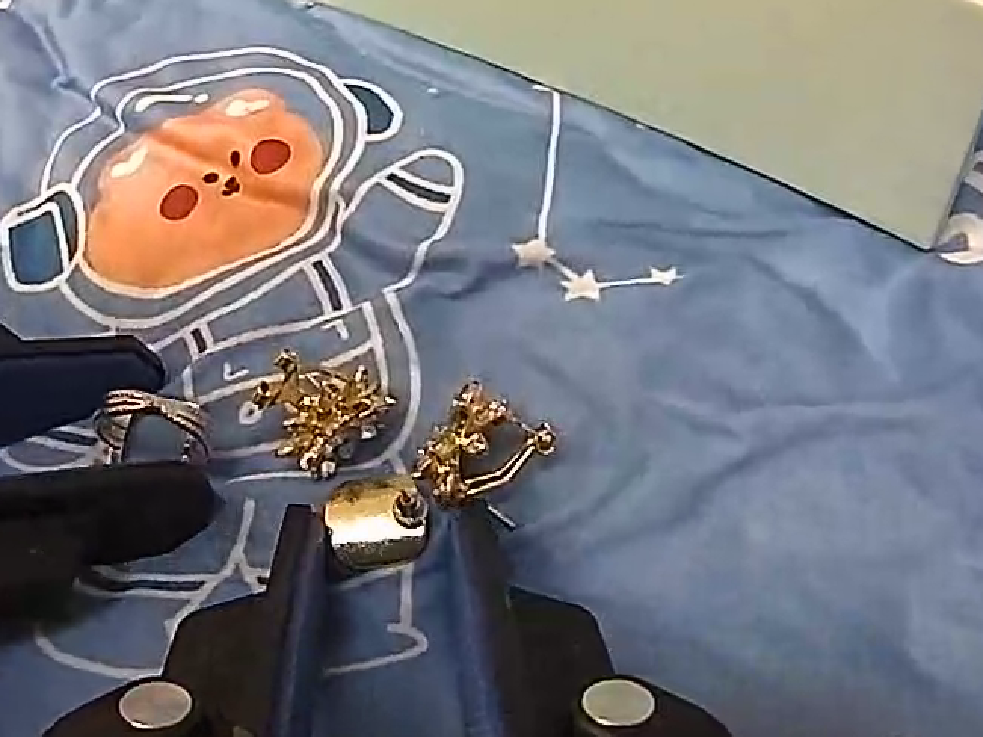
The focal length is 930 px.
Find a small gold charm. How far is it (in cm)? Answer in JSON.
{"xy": [471, 428], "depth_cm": 12.5}
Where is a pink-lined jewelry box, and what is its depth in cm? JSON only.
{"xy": [808, 59], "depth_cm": 12.5}
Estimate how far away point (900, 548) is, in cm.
10.6
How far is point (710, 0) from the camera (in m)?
0.130
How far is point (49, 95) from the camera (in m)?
0.186
